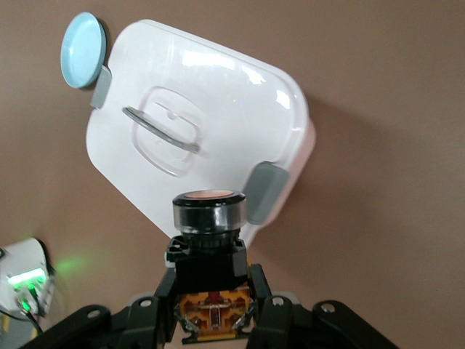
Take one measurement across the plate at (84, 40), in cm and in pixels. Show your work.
Actual size ≈ 18.3 cm
Edge pixels: (72, 86), (93, 15)
Apparent size = √((93 - 72)² + (86 - 15)²) = 74 px
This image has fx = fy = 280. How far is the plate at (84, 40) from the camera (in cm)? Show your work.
Distance = focal length · actual size / apparent size = 280 · 18.3 / 74 = 69.2 cm
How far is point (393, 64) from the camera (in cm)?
36.3
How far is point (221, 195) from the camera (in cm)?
13.5
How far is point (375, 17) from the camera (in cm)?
37.4
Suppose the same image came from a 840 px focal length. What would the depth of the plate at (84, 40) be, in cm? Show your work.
Distance = focal length · actual size / apparent size = 840 · 18.3 / 74 = 207.7 cm
